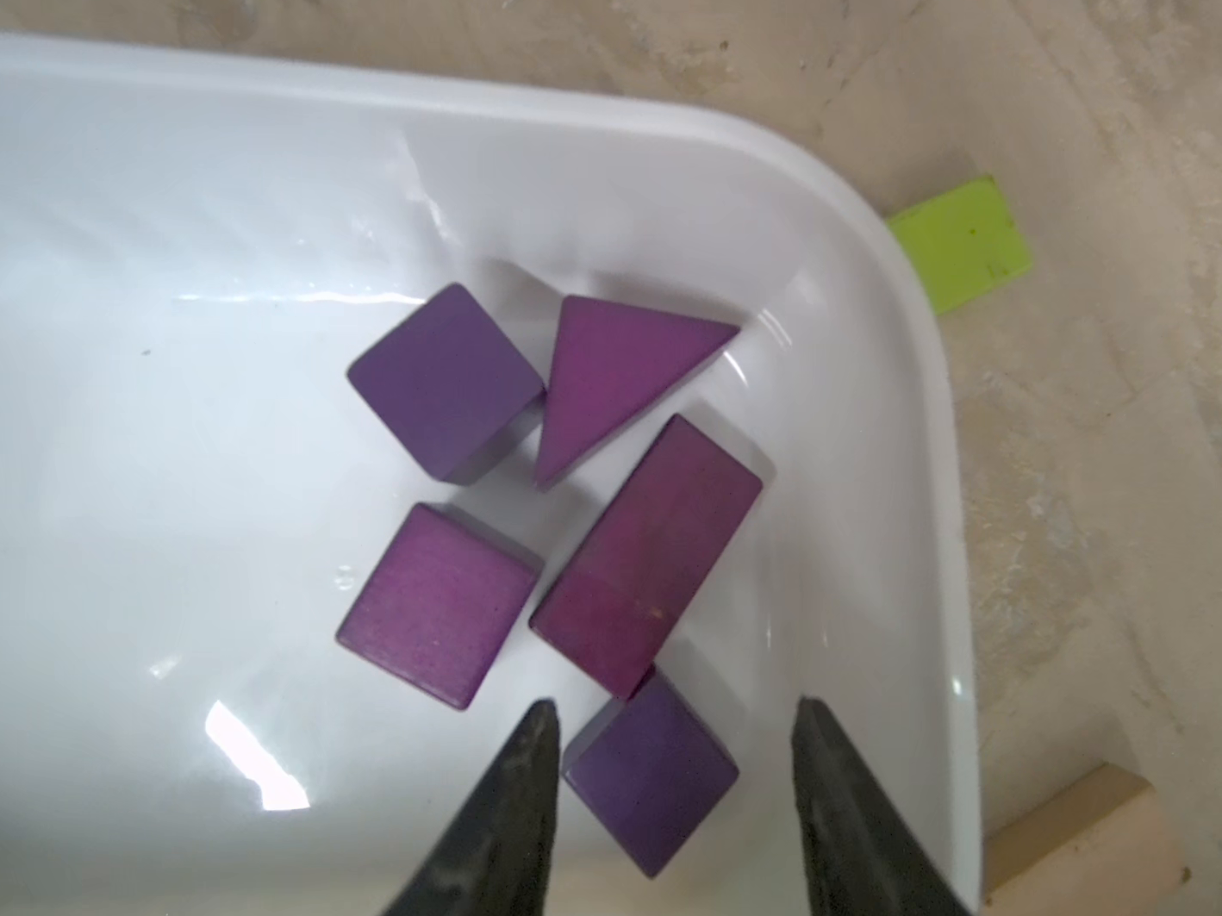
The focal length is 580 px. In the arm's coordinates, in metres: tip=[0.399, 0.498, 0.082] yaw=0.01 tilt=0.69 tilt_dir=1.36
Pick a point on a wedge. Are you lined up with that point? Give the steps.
Wedge: at (623, 369)
Spot straight below the gripper: (650, 685)
Gap right in the image ≈ -0.009 m
Gap up in the image ≈ 0.066 m
Image right, in the arm's axes = (cos(yaw), sin(yaw)) = (cos(0.01), sin(0.01)) = (1.000, 0.010)
Image up, in the arm's axes = (-sin(yaw), cos(yaw)) = (-0.010, 1.000)
Move = gap right * image right + gap up * image up = -0.009 * (1.000, 0.010) + 0.066 * (-0.010, 1.000) = (-0.010, 0.066) m
New position = tip + move = (0.399, 0.498) + (-0.010, 0.066) = (0.389, 0.564) m
Distance to move = sqrt((-0.010)^2 + 0.066^2) = 0.067 m
Lined up (within 0.02 m)? 0.067 >= 0.02, so no
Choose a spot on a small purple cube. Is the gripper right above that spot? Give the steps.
Small purple cube: at (653, 776)
Spot straight below the gripper: (650, 685)
Gap right in the image ≈ 0.002 m
Gap up in the image ≈ -0.019 m
Image right, in the arm's axes = (cos(yaw), sin(yaw)) = (cos(0.01), sin(0.01)) = (1.000, 0.010)
Image up, in the arm's axes = (-sin(yaw), cos(yaw)) = (-0.010, 1.000)
Move = gap right * image right + gap up * image up = 0.002 * (1.000, 0.010) + (-0.019) * (-0.010, 1.000) = (0.002, -0.019) m
New position = tip + move = (0.399, 0.498) + (0.002, -0.019) = (0.401, 0.479) m
Distance to move = sqrt(0.002^2 + (-0.019)^2) = 0.019 m
Lined up (within 0.02 m)? 0.019 < 0.02, so yes
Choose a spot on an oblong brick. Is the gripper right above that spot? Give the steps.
Oblong brick: at (648, 548)
Spot straight below the gripper: (650, 685)
Gap right in the image ≈ -0.001 m
Gap up in the image ≈ 0.029 m
Image right, in the arm's axes = (cos(yaw), sin(yaw)) = (cos(0.01), sin(0.01)) = (1.000, 0.010)
Image up, in the arm's axes = (-sin(yaw), cos(yaw)) = (-0.010, 1.000)
Move = gap right * image right + gap up * image up = -0.001 * (1.000, 0.010) + 0.029 * (-0.010, 1.000) = (-0.001, 0.029) m
New position = tip + move = (0.399, 0.498) + (-0.001, 0.029) = (0.398, 0.527) m
Distance to move = sqrt((-0.001)^2 + 0.029^2) = 0.029 m
Lined up (within 0.02 m)? 0.029 >= 0.02, so no
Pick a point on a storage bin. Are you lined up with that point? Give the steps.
Storage bin: at (937, 403)
Spot straight below the gripper: (650, 685)
Gap right in the image ≈ 0.045 m
Gap up in the image ≈ 0.054 m
Image right, in the arm's axes = (cos(yaw), sin(yaw)) = (cos(0.01), sin(0.01)) = (1.000, 0.010)
Image up, in the arm's axes = (-sin(yaw), cos(yaw)) = (-0.010, 1.000)
Move = gap right * image right + gap up * image up = 0.045 * (1.000, 0.010) + 0.054 * (-0.010, 1.000) = (0.044, 0.054) m
New position = tip + move = (0.399, 0.498) + (0.044, 0.054) = (0.443, 0.552) m
Distance to move = sqrt(0.044^2 + 0.054^2) = 0.070 m
Lined up (within 0.02 m)? 0.070 >= 0.02, so no
